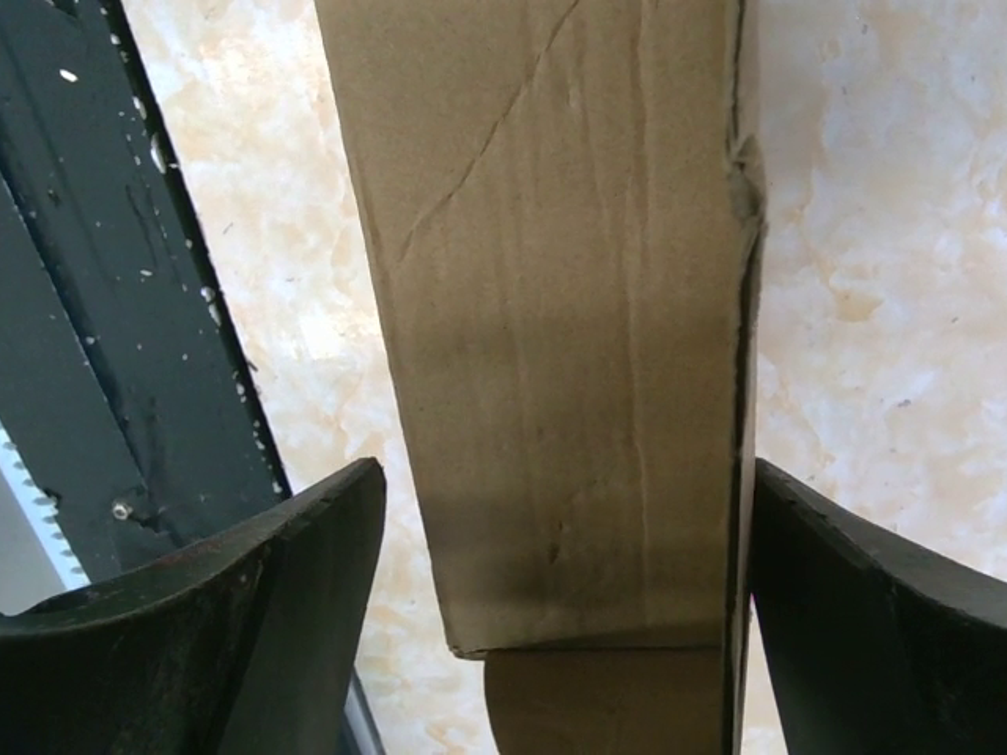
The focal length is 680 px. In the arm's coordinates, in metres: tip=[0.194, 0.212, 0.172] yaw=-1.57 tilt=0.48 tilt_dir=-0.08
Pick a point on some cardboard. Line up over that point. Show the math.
Cardboard: at (546, 117)
Where the gripper would land: (559, 475)
Offset right in the image ≈ -0.003 m
Offset up in the image ≈ 0.073 m
Image right, in the arm's axes = (cos(yaw), sin(yaw)) = (cos(-1.57), sin(-1.57)) = (0.001, -1.000)
Image up, in the arm's axes = (-sin(yaw), cos(yaw)) = (1.000, 0.001)
Move = offset right · image right + offset up · image up = -0.003 · (0.001, -1.000) + 0.073 · (1.000, 0.001) = (0.073, 0.003) m
Goal = tip + move = (0.194, 0.212) + (0.073, 0.003) = (0.267, 0.215) m
Distance to move = √(0.073² + 0.003²) = 0.073 m
Lined up before the move (within 0.02 m)? 0.073 ≥ 0.02, so no
